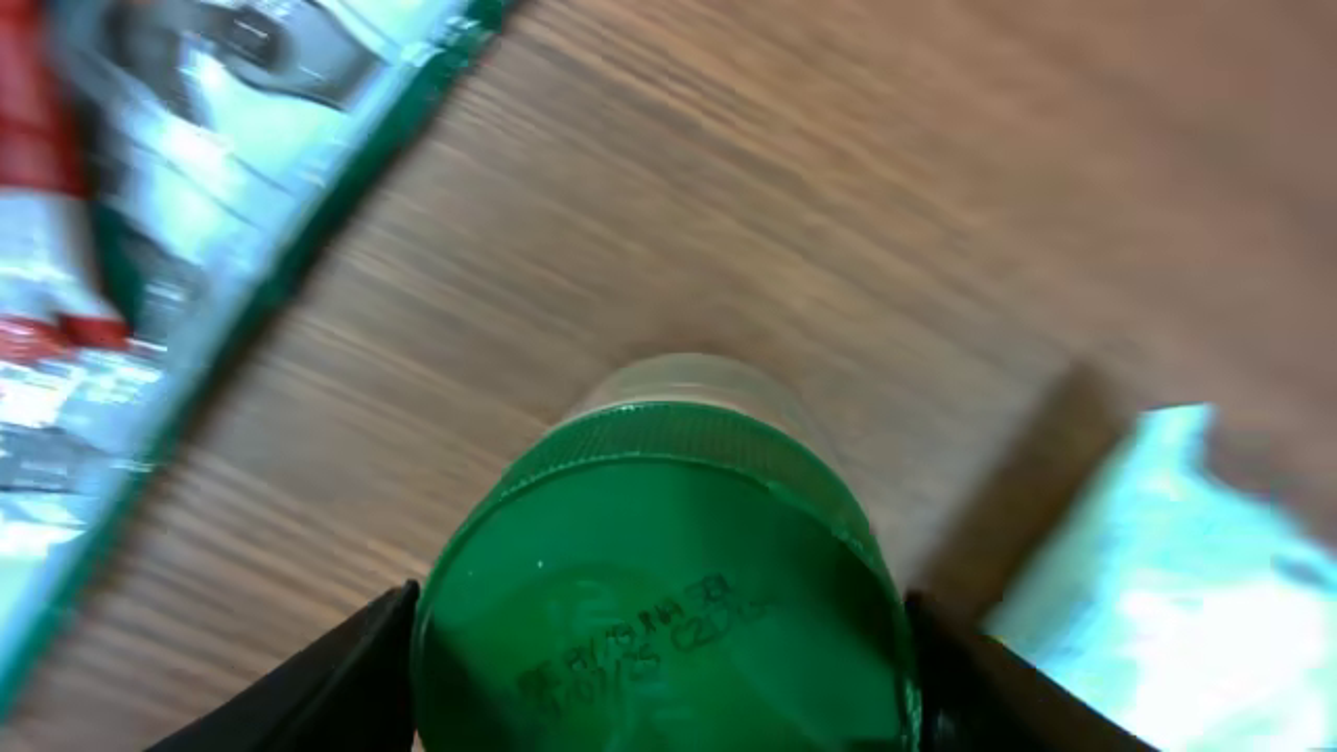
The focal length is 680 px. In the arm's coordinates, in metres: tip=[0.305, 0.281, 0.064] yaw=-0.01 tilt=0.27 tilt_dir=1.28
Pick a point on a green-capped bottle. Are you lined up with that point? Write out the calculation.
Green-capped bottle: at (665, 585)
Where the gripper would land: (660, 622)
Error right in the image ~ 0.000 m
Error up in the image ~ 0.012 m
Image right, in the arm's axes = (cos(yaw), sin(yaw)) = (cos(-0.01), sin(-0.01)) = (1.000, -0.010)
Image up, in the arm's axes = (-sin(yaw), cos(yaw)) = (0.010, 1.000)
Move = error right * image right + error up * image up = 0.000 * (1.000, -0.010) + 0.012 * (0.010, 1.000) = (0.000, 0.012) m
New position = tip + move = (0.305, 0.281) + (0.000, 0.012) = (0.305, 0.293) m
Length of the move = sqrt(0.000**2 + 0.012**2) = 0.012 m
Lined up (within 0.02 m)? 0.012 < 0.02, so yes
